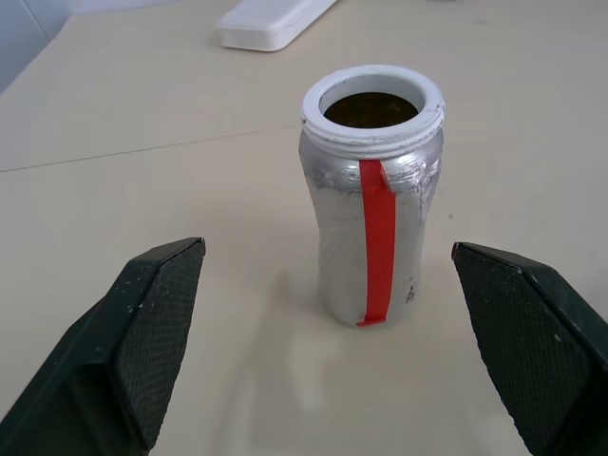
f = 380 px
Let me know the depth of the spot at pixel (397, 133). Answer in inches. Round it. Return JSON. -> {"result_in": 4}
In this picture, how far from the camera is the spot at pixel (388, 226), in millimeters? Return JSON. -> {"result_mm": 118}
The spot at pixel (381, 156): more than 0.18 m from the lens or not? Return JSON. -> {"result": false}
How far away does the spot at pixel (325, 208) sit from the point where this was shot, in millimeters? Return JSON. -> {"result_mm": 120}
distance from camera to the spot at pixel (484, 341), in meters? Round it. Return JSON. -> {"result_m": 0.08}
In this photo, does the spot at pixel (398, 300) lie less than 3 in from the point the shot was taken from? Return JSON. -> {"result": false}
